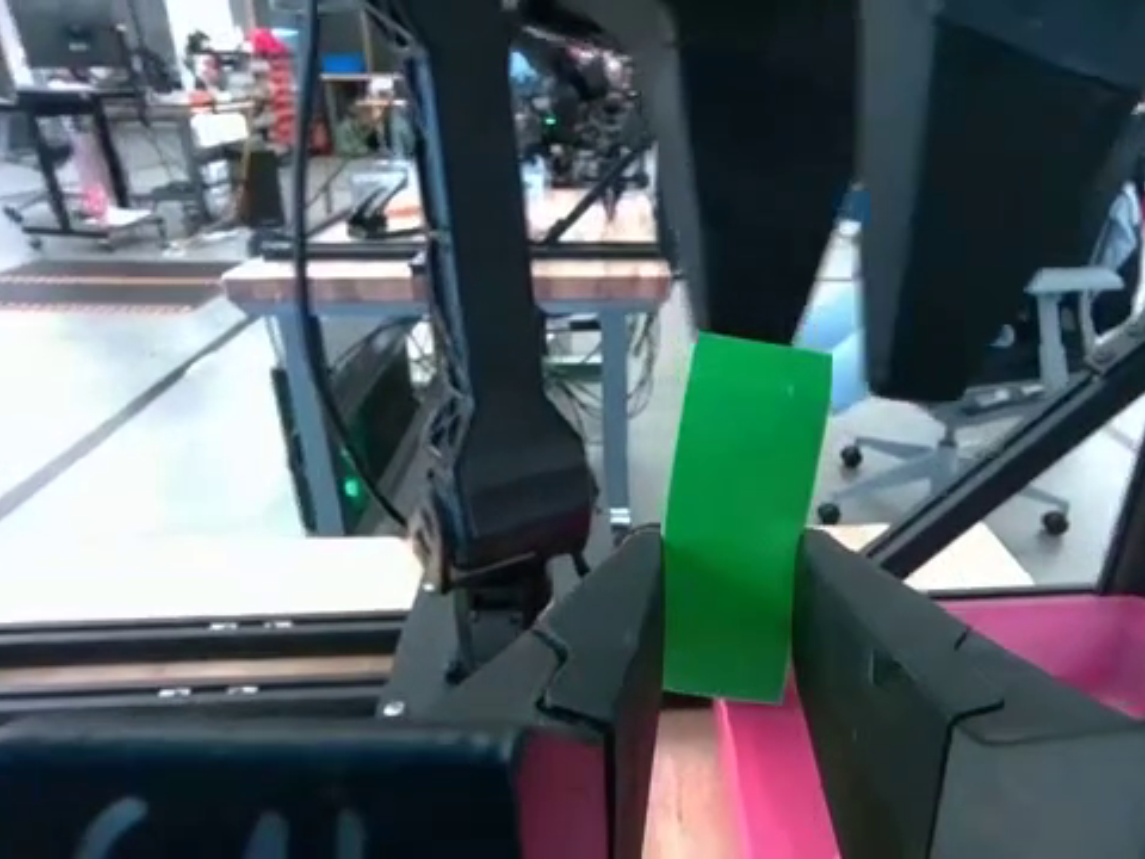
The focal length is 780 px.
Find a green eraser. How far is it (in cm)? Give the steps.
Pixel: (759, 382)
Opposite edges: (710, 694), (765, 343)
Size in pixels = √((765 - 710)² + (694 - 343)²) = 355 px
Actual size ≈ 4.5 cm
Depth = focal length × actual size / size in pixels = 780 × 4.5 / 355 = 9.9 cm
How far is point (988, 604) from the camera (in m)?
0.44
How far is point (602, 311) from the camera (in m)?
1.60
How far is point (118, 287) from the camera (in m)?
4.22
